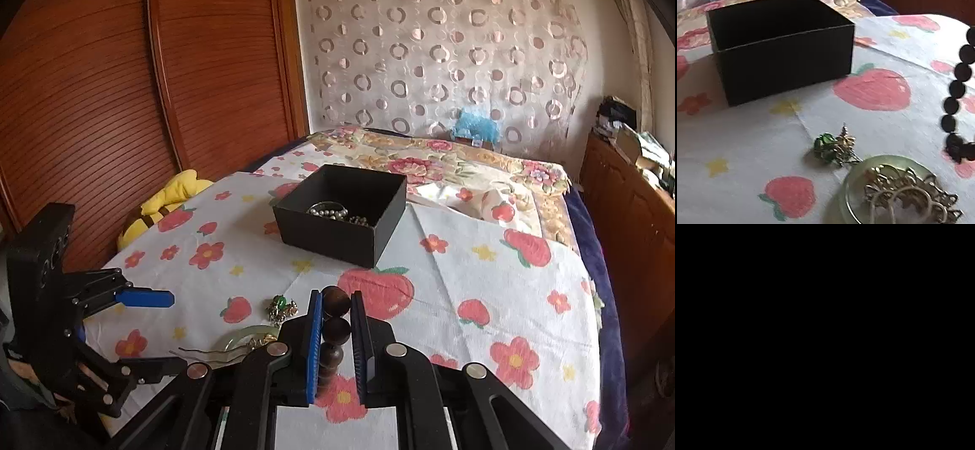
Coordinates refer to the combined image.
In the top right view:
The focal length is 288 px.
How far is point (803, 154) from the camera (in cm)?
21.0
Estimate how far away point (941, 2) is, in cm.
143.6
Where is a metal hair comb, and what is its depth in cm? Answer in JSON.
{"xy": [912, 182], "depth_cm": 18.2}
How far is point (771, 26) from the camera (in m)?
0.32
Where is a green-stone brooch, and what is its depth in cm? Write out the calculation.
Position in the image: (832, 146)
Edges: (817, 158), (854, 141)
Span in the image = √((854 - 817)² + (158 - 141)²) = 41 px
Physical span ≈ 3.1 cm
Distance = focal length · physical span / span in the image = 288 · 3.1 / 41 = 21.8 cm
